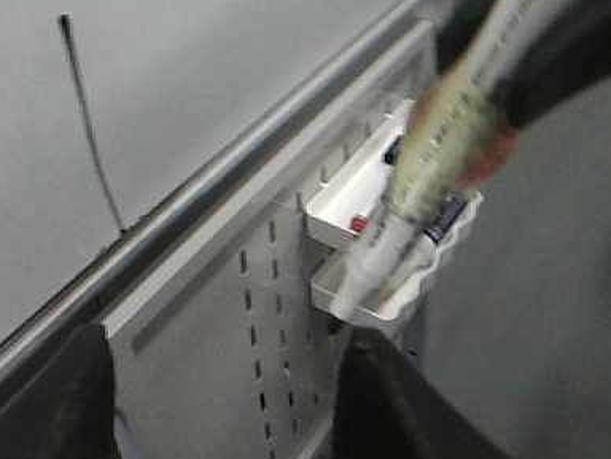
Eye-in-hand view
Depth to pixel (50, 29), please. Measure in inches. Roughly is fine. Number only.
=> 14
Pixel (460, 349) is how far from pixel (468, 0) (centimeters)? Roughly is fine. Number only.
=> 131
